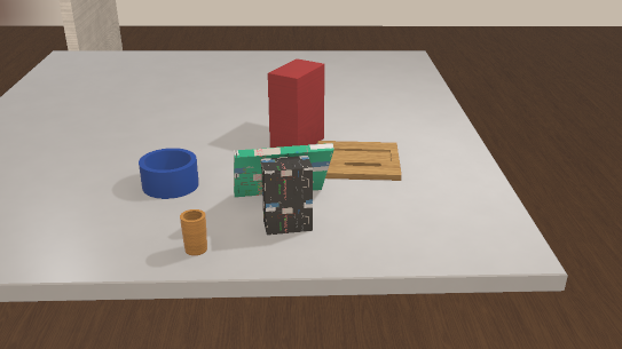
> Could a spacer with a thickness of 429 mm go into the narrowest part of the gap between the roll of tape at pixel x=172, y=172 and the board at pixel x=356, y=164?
no
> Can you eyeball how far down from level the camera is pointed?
27°
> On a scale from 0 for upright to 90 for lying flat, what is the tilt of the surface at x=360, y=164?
86°
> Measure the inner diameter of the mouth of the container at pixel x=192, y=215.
26 mm
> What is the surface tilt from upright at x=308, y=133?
0°
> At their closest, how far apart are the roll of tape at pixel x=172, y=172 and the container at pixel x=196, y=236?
144 mm
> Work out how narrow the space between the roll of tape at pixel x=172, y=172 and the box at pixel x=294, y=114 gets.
165 mm
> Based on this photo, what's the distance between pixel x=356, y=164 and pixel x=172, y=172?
325 mm
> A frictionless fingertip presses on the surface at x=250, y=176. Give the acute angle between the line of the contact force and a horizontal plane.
38°
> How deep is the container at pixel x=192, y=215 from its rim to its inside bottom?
53 mm
